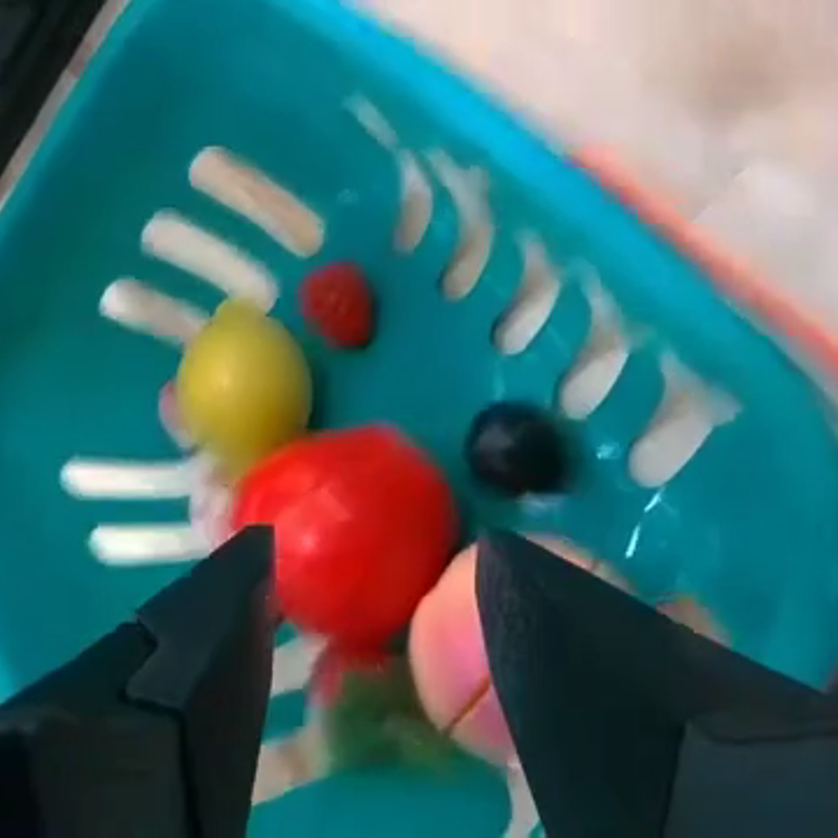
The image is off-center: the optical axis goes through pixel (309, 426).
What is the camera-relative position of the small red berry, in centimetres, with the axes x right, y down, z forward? (0.9, -3.9, 23.8)
